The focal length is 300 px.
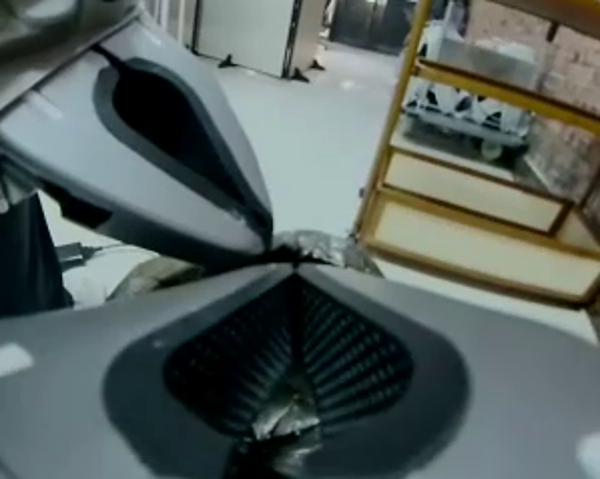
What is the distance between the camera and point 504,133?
1.217 metres

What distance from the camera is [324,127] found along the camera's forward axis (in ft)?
4.456

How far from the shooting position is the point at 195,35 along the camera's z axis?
195.2cm

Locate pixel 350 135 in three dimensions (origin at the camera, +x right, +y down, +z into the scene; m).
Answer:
(0.239, -0.473, 1.341)

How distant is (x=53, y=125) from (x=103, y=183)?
23mm

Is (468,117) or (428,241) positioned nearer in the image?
(428,241)

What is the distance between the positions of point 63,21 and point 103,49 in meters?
0.020

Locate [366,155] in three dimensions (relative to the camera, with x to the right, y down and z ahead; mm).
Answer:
(276, -335, 1201)

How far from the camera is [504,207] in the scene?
84.9 cm

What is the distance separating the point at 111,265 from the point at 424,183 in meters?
0.842

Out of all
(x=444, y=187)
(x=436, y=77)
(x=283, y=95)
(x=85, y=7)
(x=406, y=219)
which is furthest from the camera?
(x=283, y=95)

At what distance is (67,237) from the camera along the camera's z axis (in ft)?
1.933

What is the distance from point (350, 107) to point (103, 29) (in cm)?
179.9

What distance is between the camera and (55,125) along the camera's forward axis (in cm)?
7.1

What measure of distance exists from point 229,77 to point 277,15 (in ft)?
1.833

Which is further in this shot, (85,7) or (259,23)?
(259,23)

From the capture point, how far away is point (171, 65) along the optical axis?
0.105m

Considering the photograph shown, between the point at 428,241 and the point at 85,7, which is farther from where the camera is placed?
the point at 428,241

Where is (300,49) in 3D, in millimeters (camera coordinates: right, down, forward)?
(4, -1369, 1895)

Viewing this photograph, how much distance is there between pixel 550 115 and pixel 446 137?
1.232m

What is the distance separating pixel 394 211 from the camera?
658mm

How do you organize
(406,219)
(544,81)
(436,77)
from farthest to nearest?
1. (544,81)
2. (406,219)
3. (436,77)

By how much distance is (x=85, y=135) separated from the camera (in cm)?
7.7
